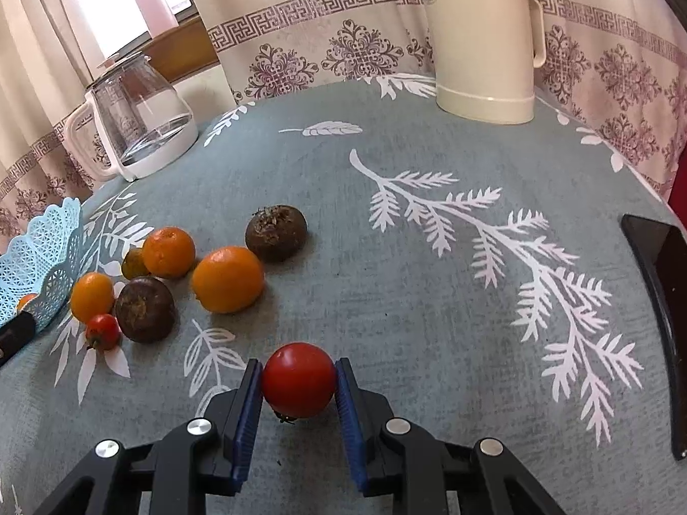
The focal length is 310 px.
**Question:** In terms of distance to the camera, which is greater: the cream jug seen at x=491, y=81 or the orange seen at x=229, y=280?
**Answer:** cream jug

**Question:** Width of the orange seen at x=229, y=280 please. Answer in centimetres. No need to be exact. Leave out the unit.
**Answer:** 4

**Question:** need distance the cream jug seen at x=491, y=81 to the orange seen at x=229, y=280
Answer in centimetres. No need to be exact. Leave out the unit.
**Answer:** 32

